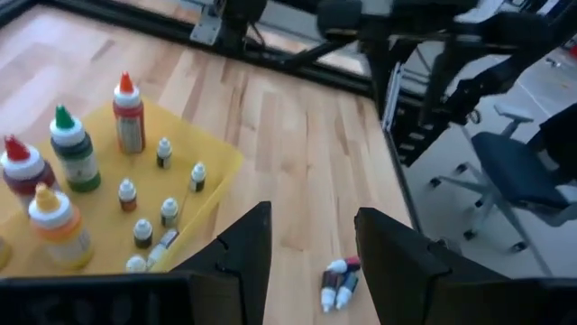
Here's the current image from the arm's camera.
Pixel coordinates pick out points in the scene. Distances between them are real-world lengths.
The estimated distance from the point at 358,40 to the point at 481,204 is 2.09 meters.
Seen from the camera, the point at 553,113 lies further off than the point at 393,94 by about 2.71 meters.
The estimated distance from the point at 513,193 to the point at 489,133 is 0.44 meters.
